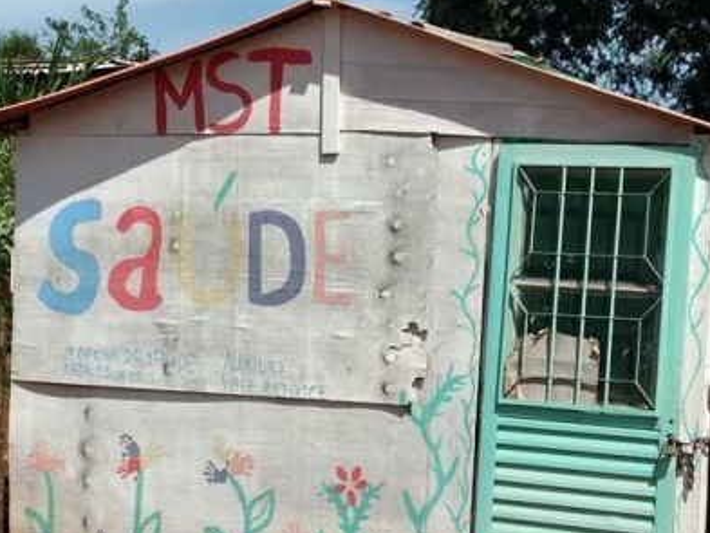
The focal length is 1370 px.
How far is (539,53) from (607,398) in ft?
46.9

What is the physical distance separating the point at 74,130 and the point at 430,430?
7.74 feet

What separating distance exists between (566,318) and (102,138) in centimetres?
248

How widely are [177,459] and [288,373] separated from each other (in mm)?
742

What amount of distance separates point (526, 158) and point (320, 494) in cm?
189

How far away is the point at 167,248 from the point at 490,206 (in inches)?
64.1

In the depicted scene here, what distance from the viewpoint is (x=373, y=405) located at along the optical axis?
21.7ft

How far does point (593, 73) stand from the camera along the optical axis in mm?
19824

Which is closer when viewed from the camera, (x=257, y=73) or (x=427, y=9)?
(x=257, y=73)

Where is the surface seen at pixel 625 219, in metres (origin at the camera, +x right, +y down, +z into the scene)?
(1.20, -0.21, 6.27)

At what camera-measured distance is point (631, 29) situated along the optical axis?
19468 millimetres

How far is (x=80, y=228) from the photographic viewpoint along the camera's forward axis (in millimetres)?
6990

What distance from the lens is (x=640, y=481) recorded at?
6205mm

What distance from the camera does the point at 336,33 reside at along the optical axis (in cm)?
657

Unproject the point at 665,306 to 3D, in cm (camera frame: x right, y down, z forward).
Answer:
(135, 18, 613)

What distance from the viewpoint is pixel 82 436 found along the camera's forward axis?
7.00 meters

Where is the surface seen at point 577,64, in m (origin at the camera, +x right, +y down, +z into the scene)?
(3.10, -2.83, 19.81)

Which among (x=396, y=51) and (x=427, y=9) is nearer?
(x=396, y=51)

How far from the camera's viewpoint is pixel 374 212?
21.6 feet

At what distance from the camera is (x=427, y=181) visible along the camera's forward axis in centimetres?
651
